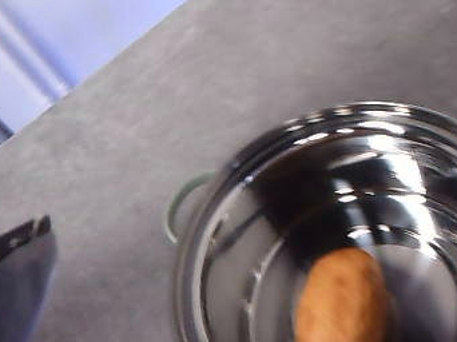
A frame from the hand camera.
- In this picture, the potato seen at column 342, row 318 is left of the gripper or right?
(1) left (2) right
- 2
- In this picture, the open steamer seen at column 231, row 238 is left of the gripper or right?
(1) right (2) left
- 2
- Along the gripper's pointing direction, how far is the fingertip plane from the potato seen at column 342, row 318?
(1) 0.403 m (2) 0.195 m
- 2
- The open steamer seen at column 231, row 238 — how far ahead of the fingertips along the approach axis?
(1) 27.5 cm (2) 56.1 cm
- 1
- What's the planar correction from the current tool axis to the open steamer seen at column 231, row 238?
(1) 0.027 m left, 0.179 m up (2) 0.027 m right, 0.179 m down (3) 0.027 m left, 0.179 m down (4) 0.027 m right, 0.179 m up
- 3
